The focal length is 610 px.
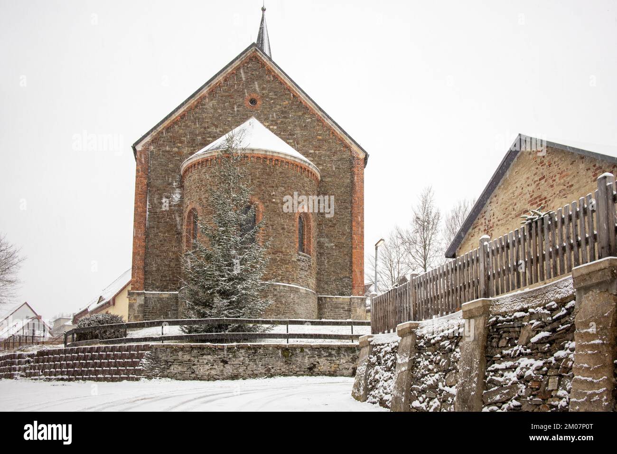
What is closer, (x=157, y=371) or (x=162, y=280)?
(x=157, y=371)

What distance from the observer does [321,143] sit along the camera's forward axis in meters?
30.0

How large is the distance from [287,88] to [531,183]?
59.2 feet

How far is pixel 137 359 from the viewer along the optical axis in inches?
727

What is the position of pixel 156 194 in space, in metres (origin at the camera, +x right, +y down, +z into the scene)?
(-7.19, -1.54, 28.70)

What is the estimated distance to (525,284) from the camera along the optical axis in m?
8.02

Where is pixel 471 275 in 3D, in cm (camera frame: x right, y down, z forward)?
(253, 75, 942)

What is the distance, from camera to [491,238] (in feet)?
53.1

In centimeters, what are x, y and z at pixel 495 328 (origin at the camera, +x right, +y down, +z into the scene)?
(252, 137, 814)

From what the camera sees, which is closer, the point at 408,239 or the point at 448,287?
the point at 448,287

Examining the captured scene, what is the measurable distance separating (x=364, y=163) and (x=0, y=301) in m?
27.0

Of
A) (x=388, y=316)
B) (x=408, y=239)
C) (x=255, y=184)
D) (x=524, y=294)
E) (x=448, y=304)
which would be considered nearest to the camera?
(x=524, y=294)

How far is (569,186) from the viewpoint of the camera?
1342 centimetres

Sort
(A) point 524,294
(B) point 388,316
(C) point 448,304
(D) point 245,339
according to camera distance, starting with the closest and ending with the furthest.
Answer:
(A) point 524,294, (C) point 448,304, (B) point 388,316, (D) point 245,339

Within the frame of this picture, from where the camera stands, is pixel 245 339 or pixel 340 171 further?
pixel 340 171

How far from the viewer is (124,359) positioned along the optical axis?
737 inches

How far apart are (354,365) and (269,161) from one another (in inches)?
405

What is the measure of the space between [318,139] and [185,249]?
857 cm

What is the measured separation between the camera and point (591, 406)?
5.97m

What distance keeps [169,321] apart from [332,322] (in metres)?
5.87

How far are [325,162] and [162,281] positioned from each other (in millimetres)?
9717

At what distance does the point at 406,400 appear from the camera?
1037 cm

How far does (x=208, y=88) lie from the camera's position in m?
29.9
